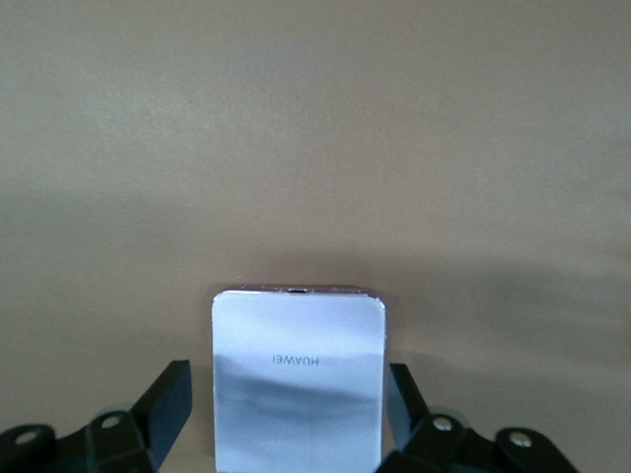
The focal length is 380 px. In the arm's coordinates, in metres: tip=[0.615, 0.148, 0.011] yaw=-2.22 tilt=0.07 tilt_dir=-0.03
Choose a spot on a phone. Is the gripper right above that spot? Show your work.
Phone: pixel (299, 350)
Going straight down, the gripper lands at: (292, 376)
Error right in the picture ≈ 0.003 m
Error up in the picture ≈ 0.013 m
Picture right, in the arm's axes = (cos(yaw), sin(yaw)) = (cos(-2.22), sin(-2.22)) = (-0.605, -0.797)
Picture up, in the arm's axes = (-sin(yaw), cos(yaw)) = (0.797, -0.605)
Move = error right × picture right + error up × picture up = 0.003 × (-0.605, -0.797) + 0.013 × (0.797, -0.605) = (0.009, -0.010) m
Target = tip + move = (0.615, 0.148) + (0.009, -0.010) = (0.624, 0.138) m
Distance to move = √(0.009² + (-0.010)²) = 0.013 m
Lined up (within 0.02 m)? 0.013 < 0.02, so yes
